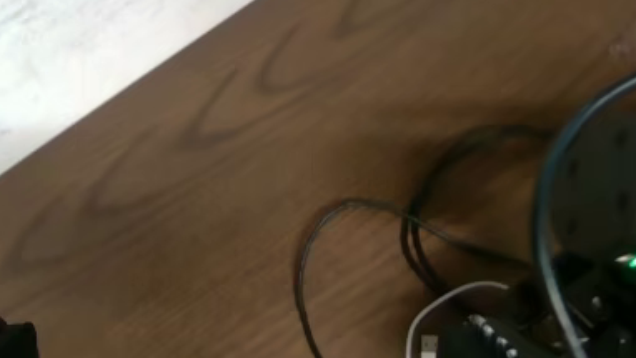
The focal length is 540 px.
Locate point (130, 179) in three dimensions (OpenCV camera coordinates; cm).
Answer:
(-17.7, 0.0, 49.4)

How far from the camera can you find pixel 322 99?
52.4 centimetres

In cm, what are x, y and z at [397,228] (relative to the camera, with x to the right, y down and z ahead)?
(6.3, 4.0, 45.8)

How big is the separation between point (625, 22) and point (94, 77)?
51.1cm

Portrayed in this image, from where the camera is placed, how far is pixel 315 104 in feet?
1.716

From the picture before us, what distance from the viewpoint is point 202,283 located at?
442 mm

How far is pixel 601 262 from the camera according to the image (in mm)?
213

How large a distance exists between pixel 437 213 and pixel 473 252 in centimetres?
4.1

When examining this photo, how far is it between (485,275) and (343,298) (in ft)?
0.356

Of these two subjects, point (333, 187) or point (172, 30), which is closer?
point (333, 187)

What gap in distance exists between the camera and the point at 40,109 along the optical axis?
1.601ft

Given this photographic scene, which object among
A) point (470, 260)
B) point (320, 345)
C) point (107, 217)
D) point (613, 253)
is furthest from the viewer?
point (107, 217)

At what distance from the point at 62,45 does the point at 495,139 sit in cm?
39.4

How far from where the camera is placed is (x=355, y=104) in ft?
1.706

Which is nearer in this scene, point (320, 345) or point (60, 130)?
point (320, 345)

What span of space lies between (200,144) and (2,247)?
20.8 cm

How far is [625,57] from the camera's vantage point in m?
0.526

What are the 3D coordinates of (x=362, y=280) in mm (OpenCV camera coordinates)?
(33, 80, 438)

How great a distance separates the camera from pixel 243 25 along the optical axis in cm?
57.8

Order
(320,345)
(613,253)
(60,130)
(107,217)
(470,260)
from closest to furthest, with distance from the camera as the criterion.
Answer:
(613,253), (320,345), (470,260), (107,217), (60,130)

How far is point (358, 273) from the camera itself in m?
0.441

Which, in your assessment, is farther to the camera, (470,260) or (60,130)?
(60,130)

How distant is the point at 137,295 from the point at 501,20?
1.417ft
